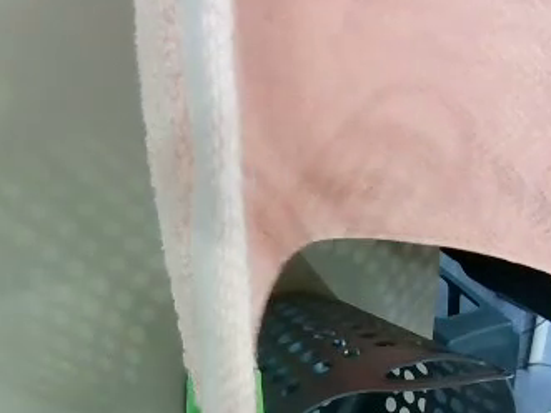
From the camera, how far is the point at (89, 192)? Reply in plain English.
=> Estimated at 45.3 cm.
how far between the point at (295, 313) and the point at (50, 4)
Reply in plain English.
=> It comes to 30.8 cm.
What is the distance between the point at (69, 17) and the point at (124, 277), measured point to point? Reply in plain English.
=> I get 21.2 cm.
